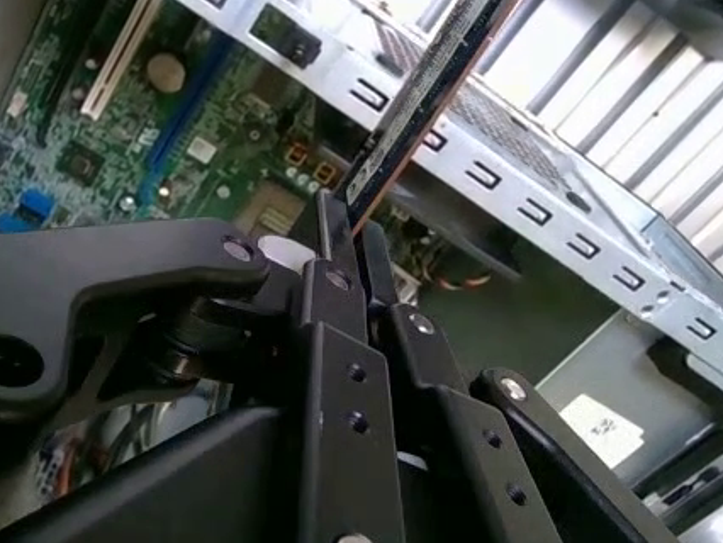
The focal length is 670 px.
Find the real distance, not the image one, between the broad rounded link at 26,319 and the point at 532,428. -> Approximately 8cm.
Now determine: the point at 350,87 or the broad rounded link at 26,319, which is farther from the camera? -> The point at 350,87.
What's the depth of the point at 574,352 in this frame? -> Approximately 27cm.
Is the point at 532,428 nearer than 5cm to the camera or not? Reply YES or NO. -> NO.
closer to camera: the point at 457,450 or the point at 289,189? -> The point at 457,450.
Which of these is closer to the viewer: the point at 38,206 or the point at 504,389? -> The point at 504,389.
